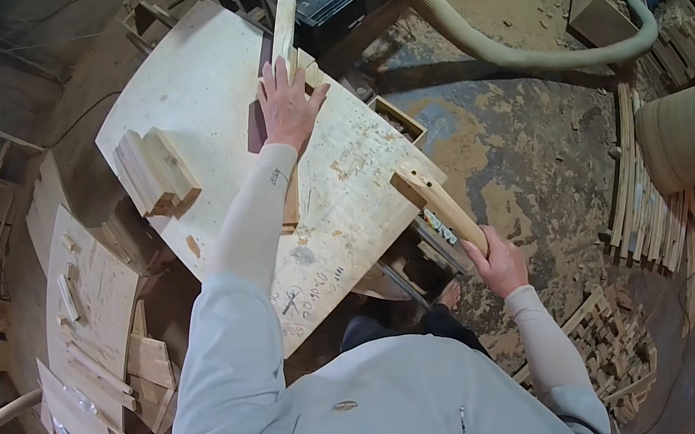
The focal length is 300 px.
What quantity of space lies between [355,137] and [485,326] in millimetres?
1367

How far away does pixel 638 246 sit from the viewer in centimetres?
125.0

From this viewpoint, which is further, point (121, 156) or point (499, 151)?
point (499, 151)

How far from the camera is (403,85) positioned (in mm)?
1498

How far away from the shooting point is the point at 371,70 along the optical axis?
4.996 feet

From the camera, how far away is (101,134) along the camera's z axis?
60.8 centimetres

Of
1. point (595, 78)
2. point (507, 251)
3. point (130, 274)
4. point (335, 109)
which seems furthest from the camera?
point (595, 78)

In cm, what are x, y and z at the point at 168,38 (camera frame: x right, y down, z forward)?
(-49.8, -50.2, 60.0)

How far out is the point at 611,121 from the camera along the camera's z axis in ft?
4.613

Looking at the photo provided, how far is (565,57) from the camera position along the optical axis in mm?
1307

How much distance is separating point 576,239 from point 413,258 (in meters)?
1.361

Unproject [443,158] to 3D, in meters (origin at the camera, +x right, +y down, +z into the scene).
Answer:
(0.494, -0.309, 1.473)

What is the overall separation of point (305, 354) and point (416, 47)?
191.8 cm

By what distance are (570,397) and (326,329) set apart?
1326mm

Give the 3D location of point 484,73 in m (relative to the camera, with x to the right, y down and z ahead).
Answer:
(0.744, -0.810, 1.385)

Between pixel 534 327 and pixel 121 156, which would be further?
pixel 121 156

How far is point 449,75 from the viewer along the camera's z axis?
1.464m

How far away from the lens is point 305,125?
516 millimetres

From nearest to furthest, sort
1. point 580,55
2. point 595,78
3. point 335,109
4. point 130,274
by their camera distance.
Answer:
point 335,109, point 130,274, point 580,55, point 595,78

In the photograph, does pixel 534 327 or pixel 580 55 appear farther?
pixel 580 55

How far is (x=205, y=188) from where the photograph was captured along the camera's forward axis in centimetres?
57.7

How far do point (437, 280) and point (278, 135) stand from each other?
1.888ft

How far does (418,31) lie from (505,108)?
0.695 meters
